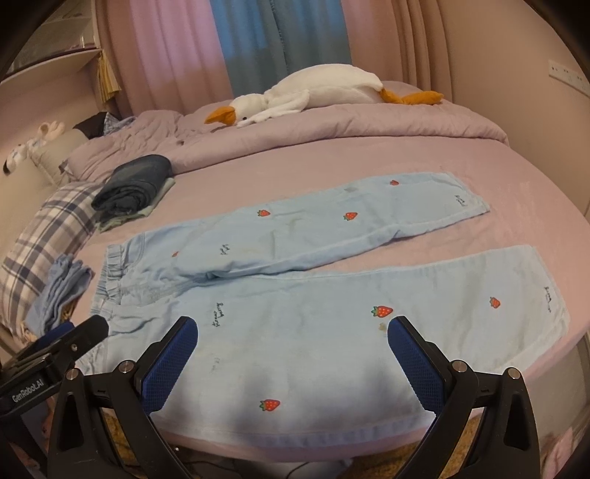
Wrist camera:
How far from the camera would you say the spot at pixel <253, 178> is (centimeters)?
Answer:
approx. 50.7 centimeters
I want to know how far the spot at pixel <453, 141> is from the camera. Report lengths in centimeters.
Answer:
approx. 50.1 centimeters
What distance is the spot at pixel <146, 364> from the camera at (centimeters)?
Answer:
approx. 6.5 centimeters
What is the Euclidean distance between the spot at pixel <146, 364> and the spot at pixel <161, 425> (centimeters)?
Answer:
approx. 18.7 centimeters
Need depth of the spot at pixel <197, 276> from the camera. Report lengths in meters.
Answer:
approx. 0.278 meters
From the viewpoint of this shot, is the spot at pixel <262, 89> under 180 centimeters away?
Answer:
yes
